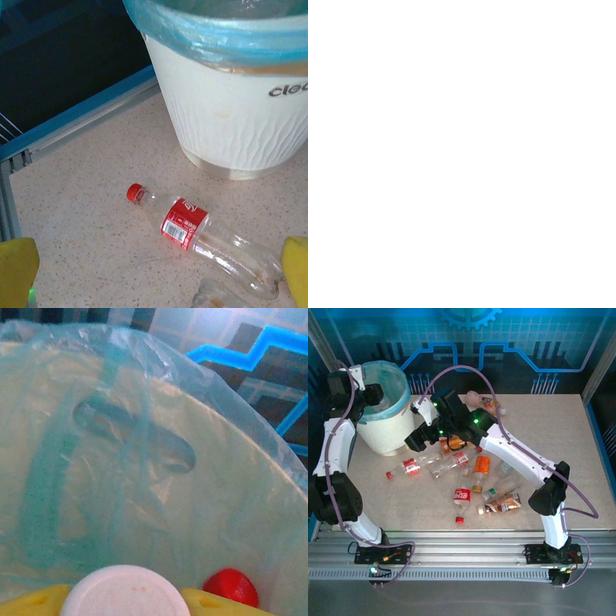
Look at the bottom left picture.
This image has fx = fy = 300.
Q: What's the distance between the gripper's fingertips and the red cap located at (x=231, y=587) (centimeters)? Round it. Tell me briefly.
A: I'd put it at 11 cm.
